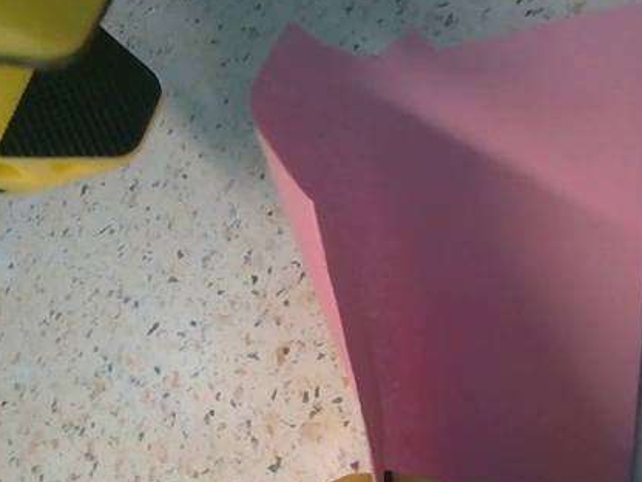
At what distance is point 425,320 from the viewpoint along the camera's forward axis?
4.84 inches

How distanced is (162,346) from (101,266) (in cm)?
4.5

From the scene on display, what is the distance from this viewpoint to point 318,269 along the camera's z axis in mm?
143

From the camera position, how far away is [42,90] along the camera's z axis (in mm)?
105

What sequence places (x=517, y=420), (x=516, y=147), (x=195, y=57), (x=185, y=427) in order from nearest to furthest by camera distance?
(x=517, y=420), (x=516, y=147), (x=185, y=427), (x=195, y=57)

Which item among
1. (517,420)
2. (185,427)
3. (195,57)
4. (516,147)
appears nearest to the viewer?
(517,420)

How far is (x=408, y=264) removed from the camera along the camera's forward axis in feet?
0.428

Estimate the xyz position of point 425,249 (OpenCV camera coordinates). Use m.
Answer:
(0.023, 0.002, 0.130)

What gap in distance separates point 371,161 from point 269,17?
3.00 inches

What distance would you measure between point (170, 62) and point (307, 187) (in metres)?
0.094

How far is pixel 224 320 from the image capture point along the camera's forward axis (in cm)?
15.6

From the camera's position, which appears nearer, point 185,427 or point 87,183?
point 185,427

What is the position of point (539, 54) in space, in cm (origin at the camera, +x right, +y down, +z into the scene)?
(4.8, -4.1, 13.2)

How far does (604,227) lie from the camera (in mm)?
109

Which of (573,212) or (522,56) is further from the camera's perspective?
(522,56)

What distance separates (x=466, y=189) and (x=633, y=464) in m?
0.063

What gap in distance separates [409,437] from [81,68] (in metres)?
0.088

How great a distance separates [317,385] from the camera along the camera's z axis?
13.2 centimetres

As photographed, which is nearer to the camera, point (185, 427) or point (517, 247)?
point (517, 247)

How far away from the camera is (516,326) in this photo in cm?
11.1

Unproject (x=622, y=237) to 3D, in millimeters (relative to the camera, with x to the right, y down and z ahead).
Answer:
(55, -1, 106)

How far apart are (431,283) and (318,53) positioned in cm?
8.2

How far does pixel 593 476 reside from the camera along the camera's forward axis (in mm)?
94
